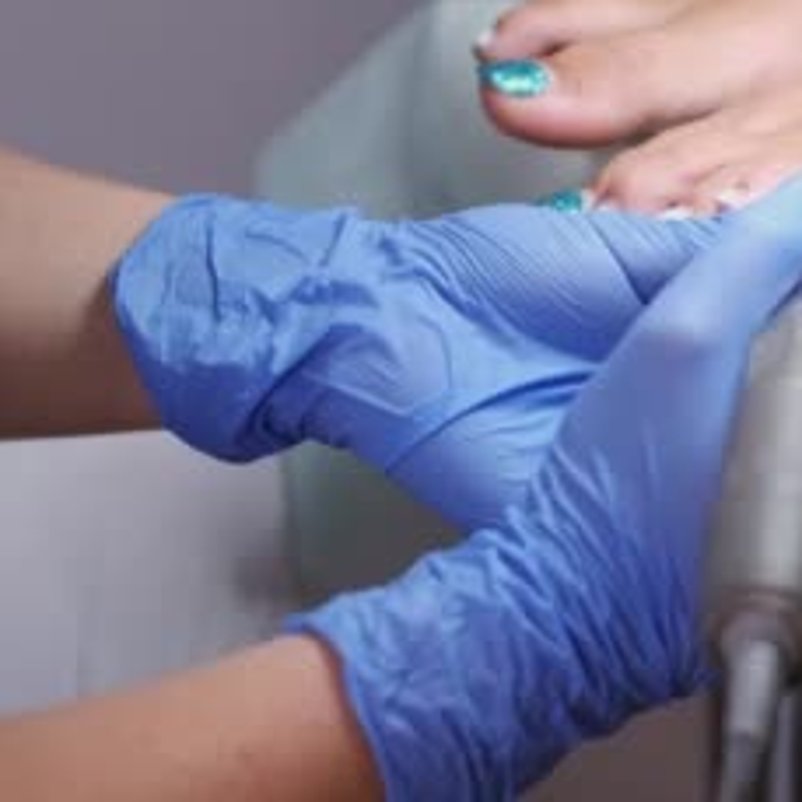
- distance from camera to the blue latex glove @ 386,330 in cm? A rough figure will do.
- About 97 cm
